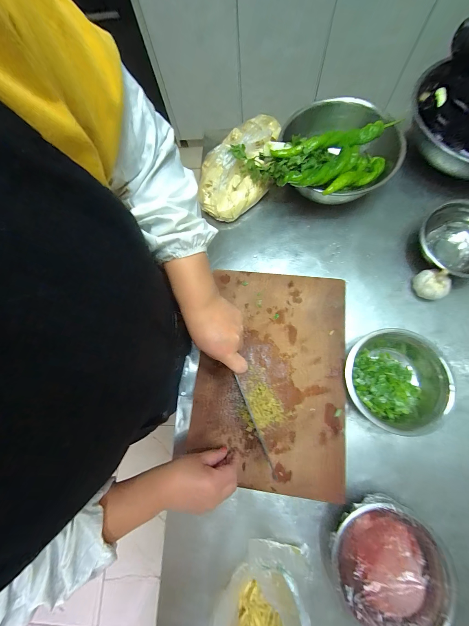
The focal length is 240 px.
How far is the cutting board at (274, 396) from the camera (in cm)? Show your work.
Edge pixels: (259, 272), (259, 491)
True size ≈ 42.1 cm
Size in the image = 491 - 272 = 219 px
Distance from the camera = focal length * true size / size in the image = 240 * 42.1 / 219 = 46.1 cm
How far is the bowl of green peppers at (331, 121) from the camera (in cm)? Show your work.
Edge pixels: (279, 139), (405, 139)
True size ≈ 28.0 cm
Size in the image = 405 - 279 = 126 px
Distance from the camera = focal length * true size / size in the image = 240 * 28.0 / 126 = 53.3 cm
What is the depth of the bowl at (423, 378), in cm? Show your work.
Edge pixels: (345, 382), (454, 382)
True size ≈ 19.6 cm
Size in the image = 454 - 345 = 109 px
Distance from the camera = focal length * true size / size in the image = 240 * 19.6 / 109 = 43.2 cm
